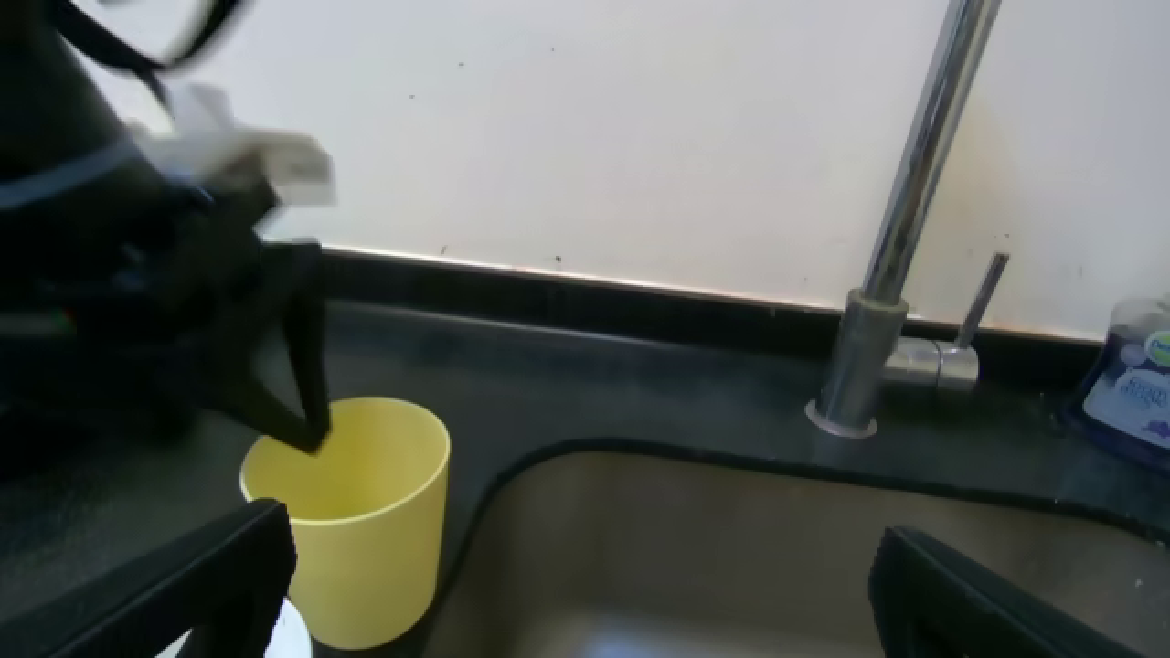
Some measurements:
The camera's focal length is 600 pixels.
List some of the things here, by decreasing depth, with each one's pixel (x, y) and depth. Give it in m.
- dish soap bottle: [1123, 404], 0.409 m
- metal faucet: [869, 348], 0.381 m
- sink: [580, 554], 0.334 m
- yellow cup: [366, 510], 0.283 m

